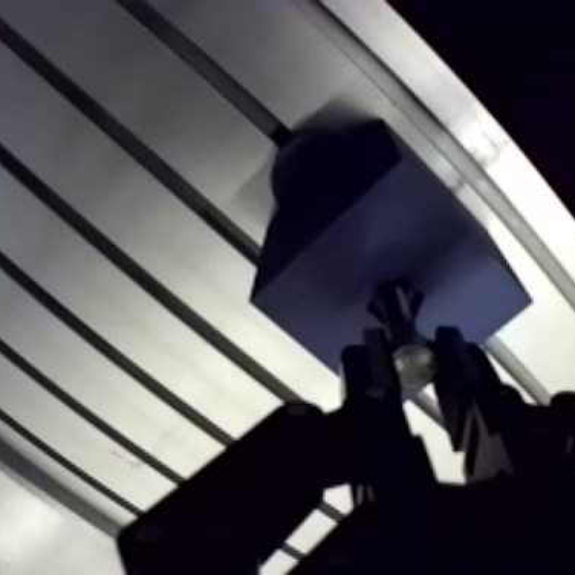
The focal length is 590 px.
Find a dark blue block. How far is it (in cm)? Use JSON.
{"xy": [373, 227], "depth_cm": 19.5}
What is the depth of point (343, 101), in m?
0.243
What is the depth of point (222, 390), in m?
0.316
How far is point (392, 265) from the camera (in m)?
0.201
